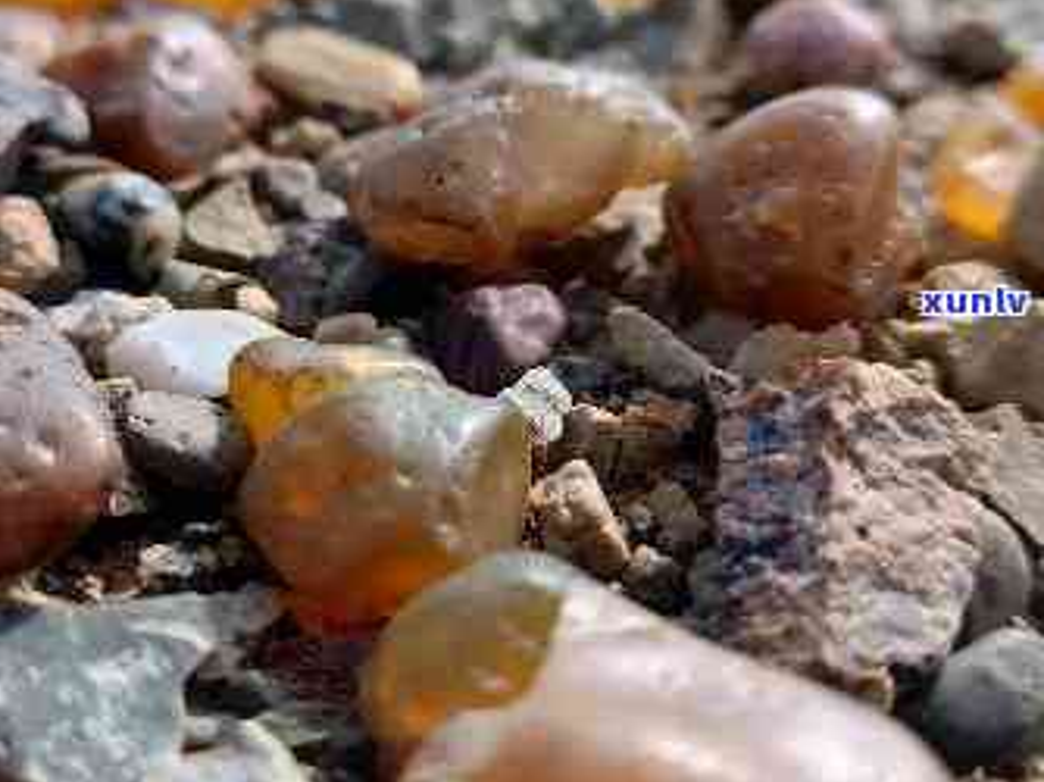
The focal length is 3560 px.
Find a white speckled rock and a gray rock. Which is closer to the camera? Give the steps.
White speckled rock: pixel (185, 351), depth: about 24.0 cm
Gray rock: pixel (64, 689), depth: about 20.8 cm
Comparison: 20.8 < 24.0
Closer: gray rock
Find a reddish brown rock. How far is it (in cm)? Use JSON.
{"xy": [842, 527], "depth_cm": 21.7}
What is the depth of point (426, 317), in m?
0.25
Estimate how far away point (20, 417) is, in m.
0.22
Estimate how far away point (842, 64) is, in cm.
30.8
